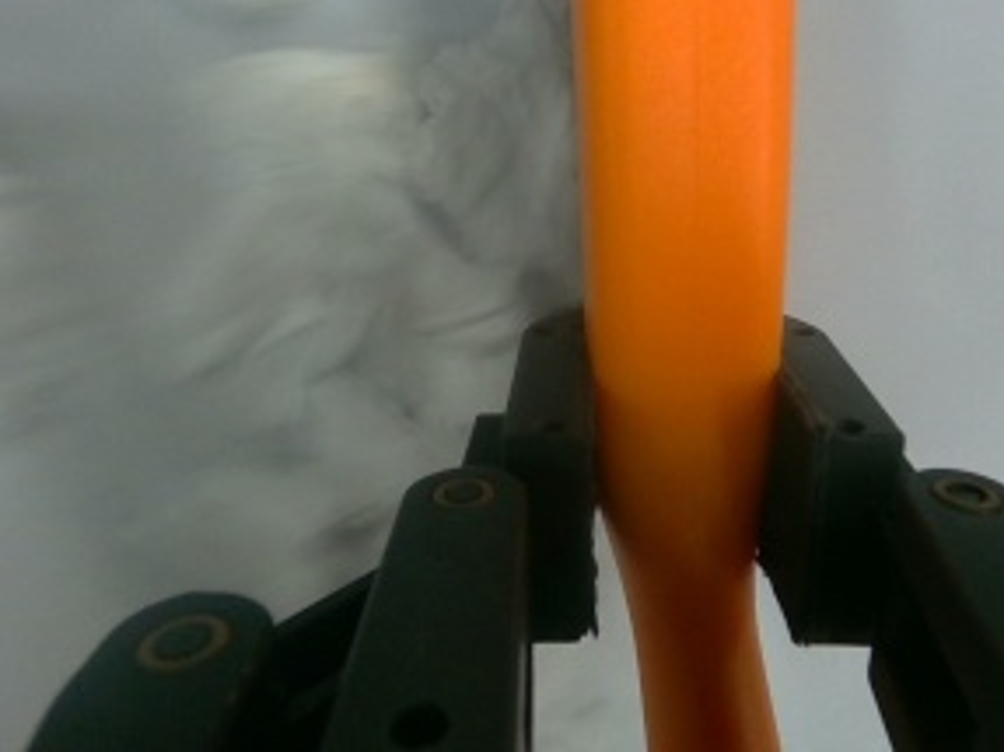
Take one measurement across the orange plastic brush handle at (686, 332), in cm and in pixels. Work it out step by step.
Actual size ≈ 2.1 cm
Opposite edges: (589, 332), (778, 332)
Apparent size = 778 - 589 = 189 px
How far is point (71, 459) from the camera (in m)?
0.14
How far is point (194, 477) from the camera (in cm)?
14.3
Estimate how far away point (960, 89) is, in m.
0.16
